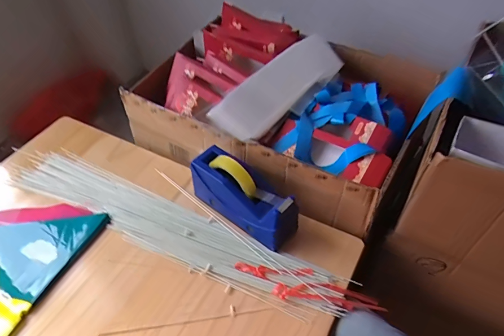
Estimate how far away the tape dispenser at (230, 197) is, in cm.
62.4
